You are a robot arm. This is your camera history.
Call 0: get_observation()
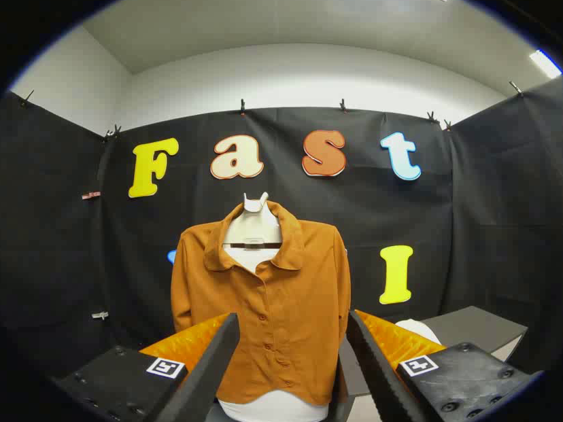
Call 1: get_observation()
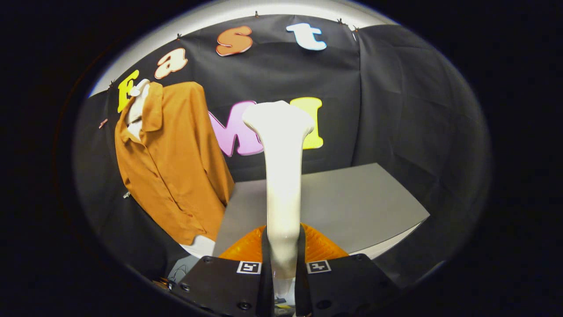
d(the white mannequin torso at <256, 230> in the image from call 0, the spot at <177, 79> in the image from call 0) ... 140 centimetres
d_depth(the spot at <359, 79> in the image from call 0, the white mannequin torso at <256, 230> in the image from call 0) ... 55 centimetres
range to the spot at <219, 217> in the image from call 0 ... 90 centimetres
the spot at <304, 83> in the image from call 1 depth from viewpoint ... 61 centimetres
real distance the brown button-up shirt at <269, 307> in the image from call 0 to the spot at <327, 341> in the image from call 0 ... 17 centimetres
